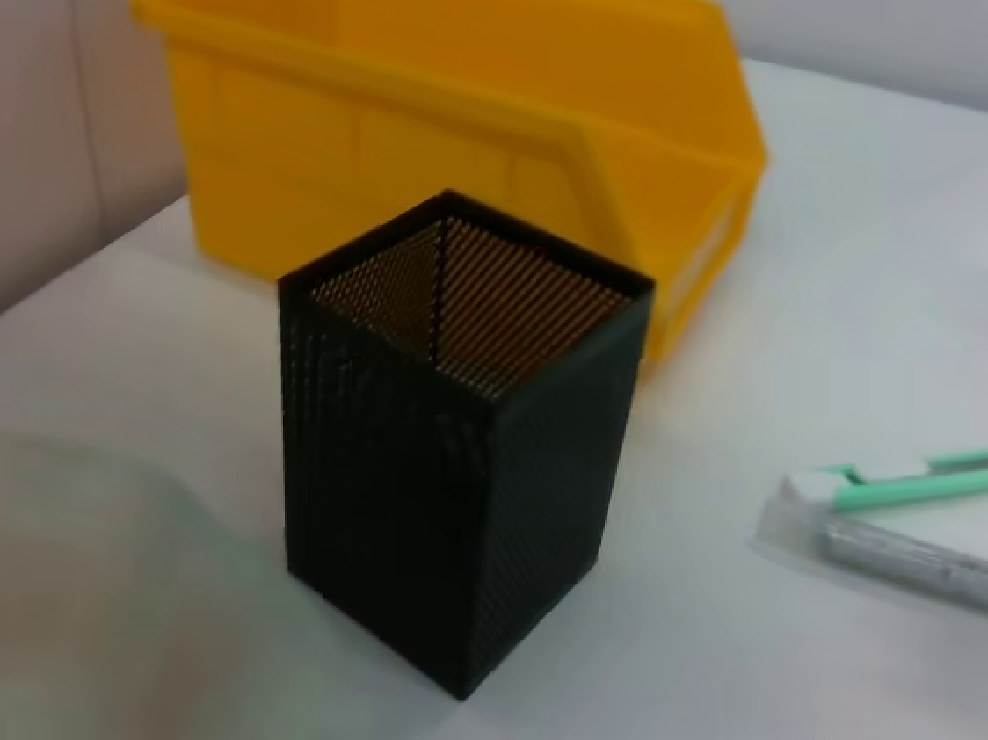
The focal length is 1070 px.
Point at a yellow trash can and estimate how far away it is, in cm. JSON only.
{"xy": [363, 67], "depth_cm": 36.4}
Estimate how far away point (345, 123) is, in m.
0.382
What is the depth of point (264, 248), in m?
0.445
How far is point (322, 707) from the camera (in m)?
0.296
